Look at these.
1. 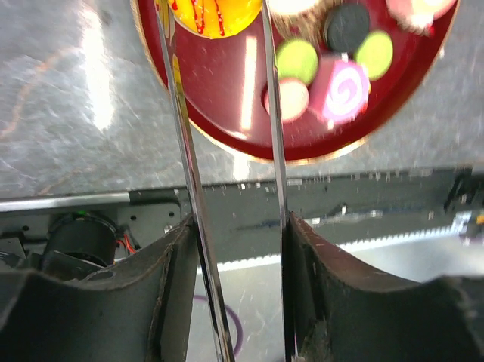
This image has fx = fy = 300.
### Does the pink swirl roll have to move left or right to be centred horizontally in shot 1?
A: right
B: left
B

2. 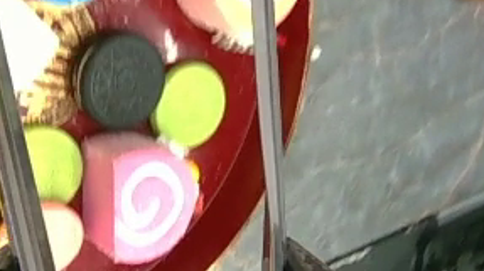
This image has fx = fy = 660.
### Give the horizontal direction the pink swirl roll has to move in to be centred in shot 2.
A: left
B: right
B

